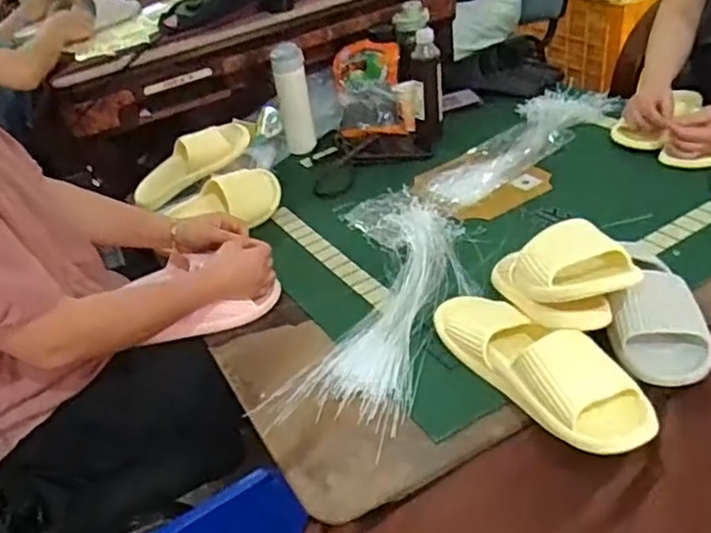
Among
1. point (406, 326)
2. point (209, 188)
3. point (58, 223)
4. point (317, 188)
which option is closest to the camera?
point (406, 326)

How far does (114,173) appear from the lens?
4.608 ft

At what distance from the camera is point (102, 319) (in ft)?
2.51

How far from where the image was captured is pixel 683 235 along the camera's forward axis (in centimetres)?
98.9

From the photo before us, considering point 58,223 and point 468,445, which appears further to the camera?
point 58,223

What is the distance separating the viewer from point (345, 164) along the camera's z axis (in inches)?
54.58

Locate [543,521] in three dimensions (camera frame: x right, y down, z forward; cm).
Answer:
(18.5, 25.2, 64.4)

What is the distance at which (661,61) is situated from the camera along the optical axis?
1.28m

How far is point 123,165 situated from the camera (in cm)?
140.9

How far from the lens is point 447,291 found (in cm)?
95.0

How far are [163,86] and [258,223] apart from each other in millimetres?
440

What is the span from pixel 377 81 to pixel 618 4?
146.8cm

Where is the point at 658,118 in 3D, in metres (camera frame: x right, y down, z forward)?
(0.537, -0.262, 1.165)

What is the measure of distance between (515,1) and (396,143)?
86.7cm

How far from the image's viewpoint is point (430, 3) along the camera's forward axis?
163.8 cm

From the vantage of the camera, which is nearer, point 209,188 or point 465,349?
point 465,349

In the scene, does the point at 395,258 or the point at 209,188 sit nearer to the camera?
the point at 395,258

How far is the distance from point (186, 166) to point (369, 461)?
0.74 meters

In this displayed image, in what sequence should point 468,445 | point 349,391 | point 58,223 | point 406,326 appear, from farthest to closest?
point 58,223 → point 406,326 → point 349,391 → point 468,445

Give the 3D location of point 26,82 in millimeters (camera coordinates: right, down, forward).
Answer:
(-690, -387, 1313)

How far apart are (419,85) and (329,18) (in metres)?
0.31

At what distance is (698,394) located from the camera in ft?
2.49

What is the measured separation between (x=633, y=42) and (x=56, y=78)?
132.9cm
